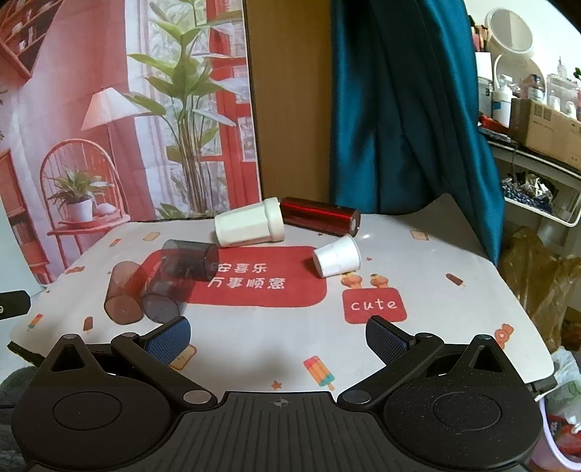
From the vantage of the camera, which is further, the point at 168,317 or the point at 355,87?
the point at 355,87

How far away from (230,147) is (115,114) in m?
0.411

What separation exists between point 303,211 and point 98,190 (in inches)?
29.47

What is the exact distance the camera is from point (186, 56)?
23.91 inches

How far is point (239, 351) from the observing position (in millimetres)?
328

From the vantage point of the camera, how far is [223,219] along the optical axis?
1.710 feet

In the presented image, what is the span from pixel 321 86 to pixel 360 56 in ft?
0.421

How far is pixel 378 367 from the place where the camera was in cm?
28.5

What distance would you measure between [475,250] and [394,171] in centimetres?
25.3

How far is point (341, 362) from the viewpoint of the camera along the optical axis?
0.300 meters

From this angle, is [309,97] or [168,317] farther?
[309,97]

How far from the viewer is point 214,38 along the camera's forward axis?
58.9 centimetres

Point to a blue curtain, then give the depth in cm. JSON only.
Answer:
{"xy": [399, 109], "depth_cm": 44.4}

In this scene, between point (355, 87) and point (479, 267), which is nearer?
point (479, 267)

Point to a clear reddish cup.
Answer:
(125,292)

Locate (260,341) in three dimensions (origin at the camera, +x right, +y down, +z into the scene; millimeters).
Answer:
(-27, 115, 342)

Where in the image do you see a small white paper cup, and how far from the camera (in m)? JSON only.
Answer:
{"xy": [338, 256], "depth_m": 0.420}

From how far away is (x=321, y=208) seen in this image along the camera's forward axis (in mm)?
561

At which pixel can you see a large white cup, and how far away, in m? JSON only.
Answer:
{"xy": [249, 223], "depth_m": 0.514}

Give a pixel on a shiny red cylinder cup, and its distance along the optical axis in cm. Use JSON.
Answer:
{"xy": [320, 214], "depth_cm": 55.8}

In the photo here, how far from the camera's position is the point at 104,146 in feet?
2.350

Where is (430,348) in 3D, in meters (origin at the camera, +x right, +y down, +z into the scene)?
(0.047, 0.030, 0.072)

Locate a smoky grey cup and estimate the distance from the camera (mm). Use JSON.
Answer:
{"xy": [178, 278], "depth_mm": 390}
